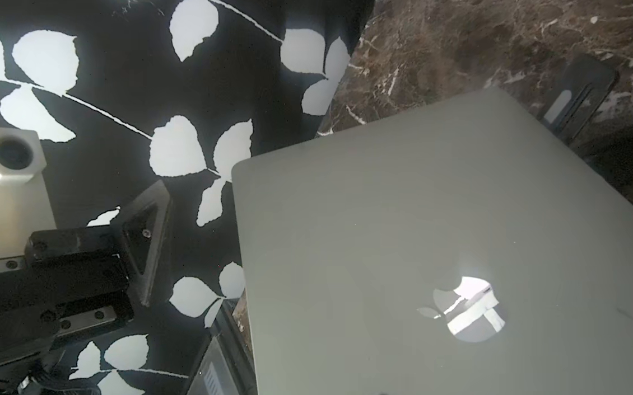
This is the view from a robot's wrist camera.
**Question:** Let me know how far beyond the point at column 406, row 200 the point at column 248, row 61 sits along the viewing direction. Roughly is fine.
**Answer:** 37 centimeters

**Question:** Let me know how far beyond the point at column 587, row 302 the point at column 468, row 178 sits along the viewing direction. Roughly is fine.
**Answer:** 6 centimeters

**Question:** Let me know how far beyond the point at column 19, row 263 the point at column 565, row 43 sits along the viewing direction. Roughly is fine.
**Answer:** 17 centimeters

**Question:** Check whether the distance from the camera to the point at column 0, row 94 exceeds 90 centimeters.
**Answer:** no

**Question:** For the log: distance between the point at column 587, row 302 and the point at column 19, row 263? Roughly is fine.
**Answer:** 31 centimeters

